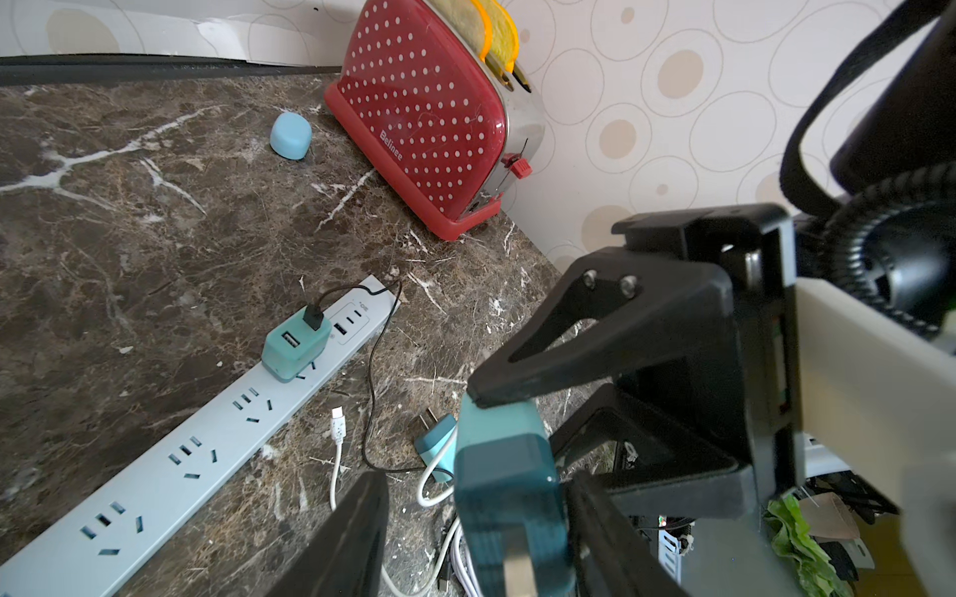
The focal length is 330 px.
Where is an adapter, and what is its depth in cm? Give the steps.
Position in the image: (509, 496)
Endpoints: (455, 505), (563, 490)
Apparent size = √((563 − 455)² + (505 − 490)²) = 109 px
Actual size ≈ 2.7 cm
Distance = focal length × actual size / apparent size = 330 × 2.7 / 109 = 8.2 cm
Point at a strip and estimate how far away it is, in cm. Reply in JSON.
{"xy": [207, 444], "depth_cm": 21.7}
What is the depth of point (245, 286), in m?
0.31
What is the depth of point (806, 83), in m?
0.45
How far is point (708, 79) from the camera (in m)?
0.49
